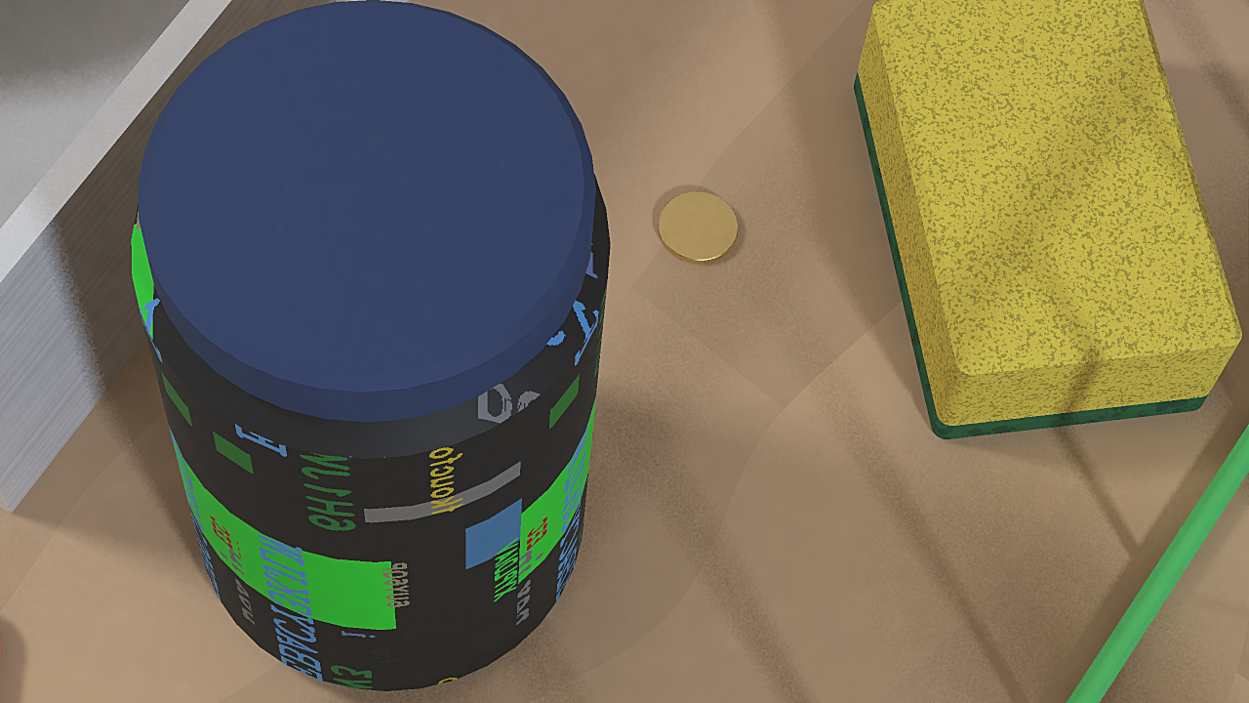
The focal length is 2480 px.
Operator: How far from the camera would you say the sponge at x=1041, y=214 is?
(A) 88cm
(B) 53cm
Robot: B
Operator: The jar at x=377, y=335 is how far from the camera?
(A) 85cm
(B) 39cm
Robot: B
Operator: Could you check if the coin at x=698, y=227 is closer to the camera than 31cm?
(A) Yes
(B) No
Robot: B
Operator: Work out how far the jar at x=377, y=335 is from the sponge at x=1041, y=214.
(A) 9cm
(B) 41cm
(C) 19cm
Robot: C
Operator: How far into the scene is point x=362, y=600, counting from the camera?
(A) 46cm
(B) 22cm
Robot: A
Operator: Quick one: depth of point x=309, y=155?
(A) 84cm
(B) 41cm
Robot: B
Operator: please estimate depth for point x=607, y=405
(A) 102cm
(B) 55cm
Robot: B
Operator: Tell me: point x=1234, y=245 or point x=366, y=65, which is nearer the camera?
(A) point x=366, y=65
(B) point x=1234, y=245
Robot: A
